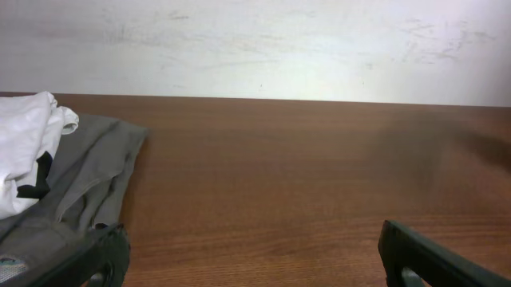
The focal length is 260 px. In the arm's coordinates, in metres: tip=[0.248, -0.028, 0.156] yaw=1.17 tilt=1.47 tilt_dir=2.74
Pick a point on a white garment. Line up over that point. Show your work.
White garment: pixel (34, 122)
Spot straight below the gripper: below the image
Offset right in the image ≈ -0.240 m
Offset up in the image ≈ 0.190 m
Image right, in the arm's axes = (cos(yaw), sin(yaw)) = (cos(1.17), sin(1.17)) = (0.390, 0.921)
Image up, in the arm's axes = (-sin(yaw), cos(yaw)) = (-0.921, 0.390)
Move = offset right · image right + offset up · image up = -0.240 · (0.390, 0.921) + 0.190 · (-0.921, 0.390) = (-0.269, -0.147) m
Target = tip + move = (0.248, -0.028) + (-0.269, -0.147) = (-0.021, -0.175) m
Length of the move = √((-0.269)² + (-0.147)²) = 0.307 m
Already lined up (within 0.02 m)? 0.307 ≥ 0.02, so no
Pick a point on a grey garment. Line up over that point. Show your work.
Grey garment: pixel (91, 171)
Spot straight below the gripper: below the image
Offset right in the image ≈ -0.177 m
Offset up in the image ≈ 0.168 m
Image right, in the arm's axes = (cos(yaw), sin(yaw)) = (cos(1.17), sin(1.17)) = (0.390, 0.921)
Image up, in the arm's axes = (-sin(yaw), cos(yaw)) = (-0.921, 0.390)
Move = offset right · image right + offset up · image up = -0.177 · (0.390, 0.921) + 0.168 · (-0.921, 0.390) = (-0.224, -0.097) m
Target = tip + move = (0.248, -0.028) + (-0.224, -0.097) = (0.024, -0.125) m
Length of the move = √((-0.224)² + (-0.097)²) = 0.244 m
Already lined up (within 0.02 m)? 0.244 ≥ 0.02, so no
